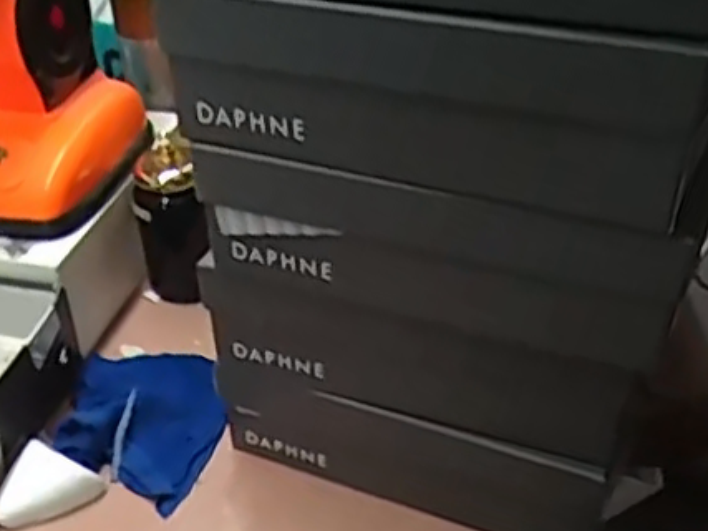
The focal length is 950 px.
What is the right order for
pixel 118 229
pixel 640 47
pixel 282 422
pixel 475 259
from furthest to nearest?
pixel 118 229, pixel 282 422, pixel 475 259, pixel 640 47

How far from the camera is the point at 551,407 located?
0.604m

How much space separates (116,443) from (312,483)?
0.163 meters

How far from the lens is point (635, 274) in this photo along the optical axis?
20.28 inches

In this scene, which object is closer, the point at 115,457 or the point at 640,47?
the point at 640,47

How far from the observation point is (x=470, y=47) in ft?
1.604

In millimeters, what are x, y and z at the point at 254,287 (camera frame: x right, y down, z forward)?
(-68, 16, 646)

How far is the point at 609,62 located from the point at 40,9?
56.6 centimetres

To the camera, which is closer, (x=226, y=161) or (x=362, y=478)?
(x=226, y=161)

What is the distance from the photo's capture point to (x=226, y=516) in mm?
739

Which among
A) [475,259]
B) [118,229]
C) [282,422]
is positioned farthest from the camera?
[118,229]

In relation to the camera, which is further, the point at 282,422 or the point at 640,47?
the point at 282,422

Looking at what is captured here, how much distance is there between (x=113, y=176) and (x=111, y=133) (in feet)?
0.203

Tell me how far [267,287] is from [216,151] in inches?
4.01

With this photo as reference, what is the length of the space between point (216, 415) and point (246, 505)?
7.8cm

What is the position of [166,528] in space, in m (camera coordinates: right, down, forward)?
(-0.146, 0.204, 0.717)

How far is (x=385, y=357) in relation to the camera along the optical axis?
2.084ft

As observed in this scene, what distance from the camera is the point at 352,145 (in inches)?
21.48

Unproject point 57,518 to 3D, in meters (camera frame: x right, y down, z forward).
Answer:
(-0.230, 0.196, 0.711)

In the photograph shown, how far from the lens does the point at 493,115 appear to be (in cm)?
49.5

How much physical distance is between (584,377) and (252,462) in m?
0.305

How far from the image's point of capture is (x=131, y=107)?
956 mm

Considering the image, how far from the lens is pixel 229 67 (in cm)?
54.8
